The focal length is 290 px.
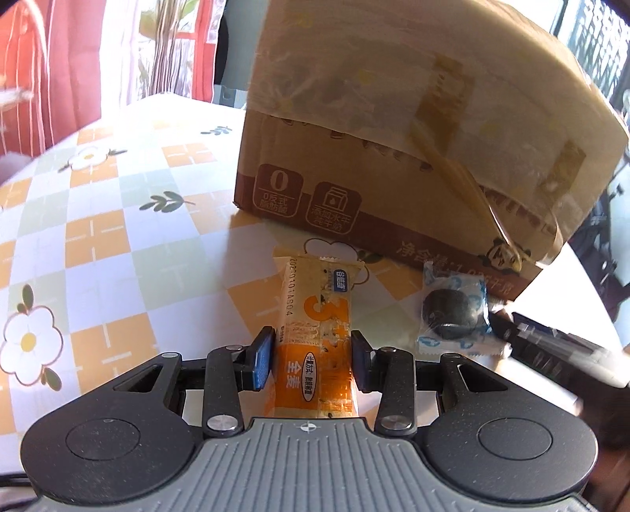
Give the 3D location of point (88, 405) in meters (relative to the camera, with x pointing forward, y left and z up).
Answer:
(0.056, 0.058, -0.036)

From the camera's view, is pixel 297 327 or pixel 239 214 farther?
pixel 239 214

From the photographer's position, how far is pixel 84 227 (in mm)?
189

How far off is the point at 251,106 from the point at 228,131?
0.665ft

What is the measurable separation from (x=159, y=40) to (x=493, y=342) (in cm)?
68.6

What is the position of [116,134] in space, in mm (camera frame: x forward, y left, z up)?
(298, 249, 174)

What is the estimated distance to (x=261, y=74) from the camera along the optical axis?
158 mm

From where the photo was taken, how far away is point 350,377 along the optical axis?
0.423 feet

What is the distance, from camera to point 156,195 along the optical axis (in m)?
0.235

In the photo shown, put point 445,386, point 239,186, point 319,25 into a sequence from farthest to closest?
point 239,186 > point 319,25 > point 445,386

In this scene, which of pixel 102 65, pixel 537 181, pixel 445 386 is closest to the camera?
pixel 445 386

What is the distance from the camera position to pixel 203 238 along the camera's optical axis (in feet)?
0.707

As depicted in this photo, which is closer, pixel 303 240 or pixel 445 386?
pixel 445 386

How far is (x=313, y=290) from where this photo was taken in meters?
0.154

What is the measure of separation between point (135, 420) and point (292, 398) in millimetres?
77

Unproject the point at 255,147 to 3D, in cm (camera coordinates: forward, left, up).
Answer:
(19.7, 3.8, 8.6)

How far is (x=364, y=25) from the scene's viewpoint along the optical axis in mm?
124

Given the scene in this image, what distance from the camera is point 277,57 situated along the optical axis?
0.148 m

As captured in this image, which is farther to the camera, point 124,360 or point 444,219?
point 444,219

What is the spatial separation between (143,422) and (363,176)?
18.9cm

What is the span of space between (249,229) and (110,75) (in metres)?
0.415

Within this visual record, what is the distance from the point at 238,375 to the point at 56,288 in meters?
0.160

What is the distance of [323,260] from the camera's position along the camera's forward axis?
0.168 metres
